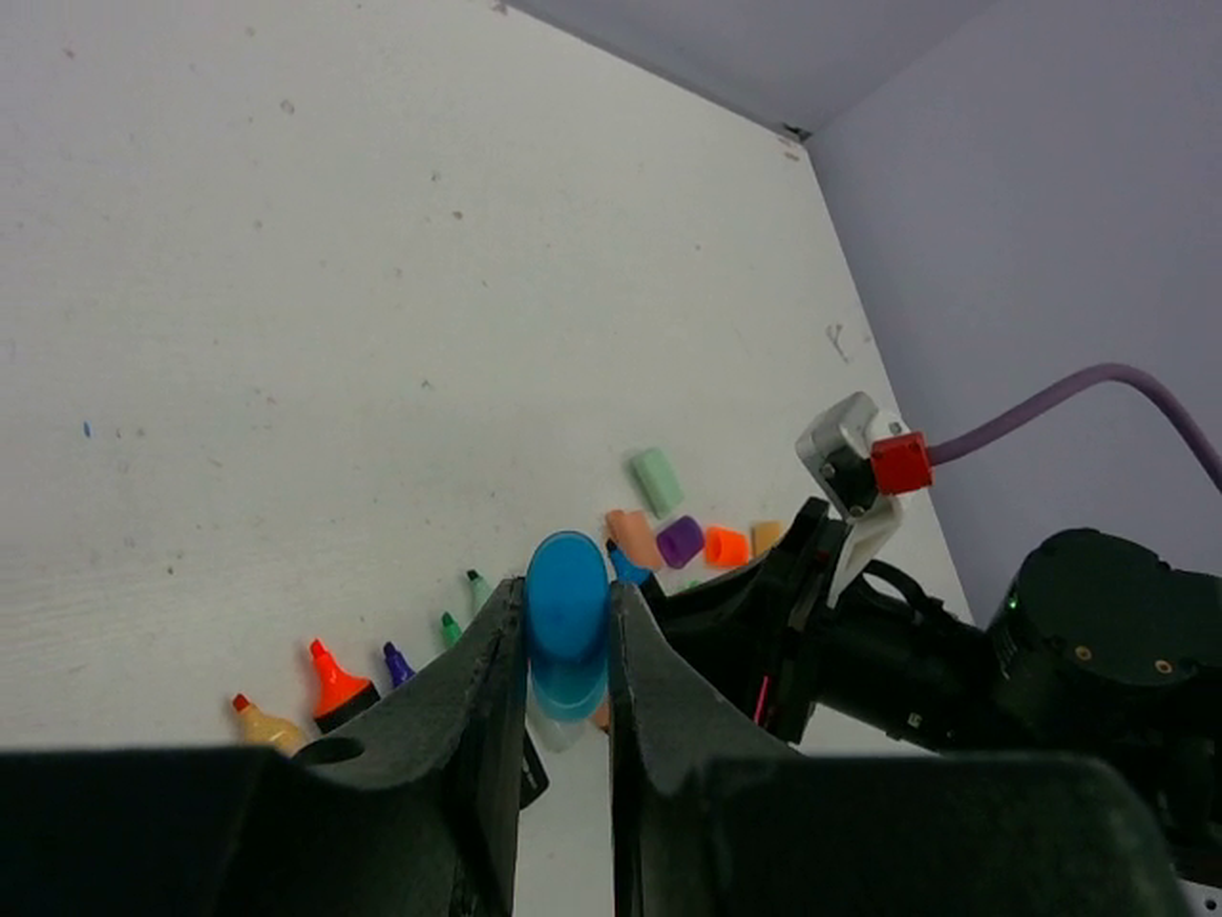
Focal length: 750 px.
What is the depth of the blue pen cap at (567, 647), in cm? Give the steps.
True span ≈ 3.5 cm
Endpoints: (567, 532), (567, 725)
Apparent span = 725 − 532 = 193 px
Distance from the camera = focal length × true span / apparent span = 750 × 3.5 / 193 = 13.6 cm
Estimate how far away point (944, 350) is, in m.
0.831
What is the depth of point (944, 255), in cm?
82.7
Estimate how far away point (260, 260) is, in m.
0.362
